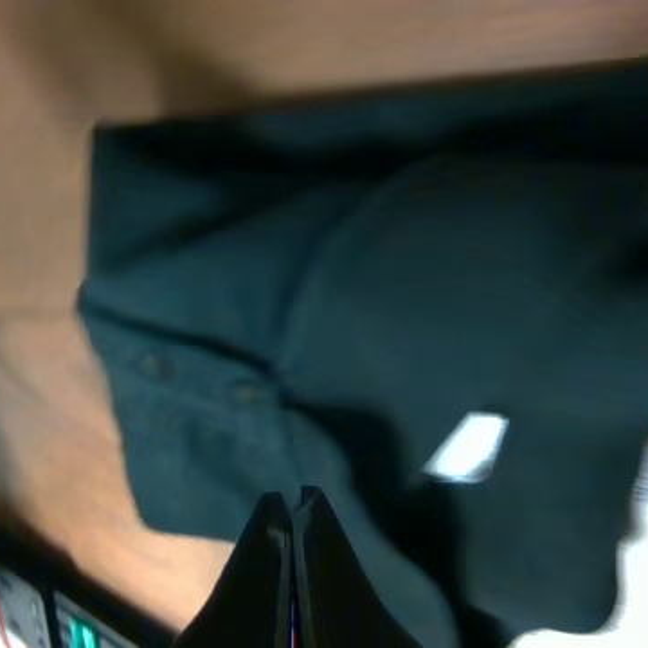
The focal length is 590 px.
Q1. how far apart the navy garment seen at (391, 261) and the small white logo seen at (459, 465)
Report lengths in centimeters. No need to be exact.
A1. It comes to 7 centimeters.

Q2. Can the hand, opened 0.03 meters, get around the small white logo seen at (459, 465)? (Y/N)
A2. Y

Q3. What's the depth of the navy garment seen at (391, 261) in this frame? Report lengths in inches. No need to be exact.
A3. 7 inches.

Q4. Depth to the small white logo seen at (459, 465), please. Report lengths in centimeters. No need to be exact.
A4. The depth is 20 centimeters.

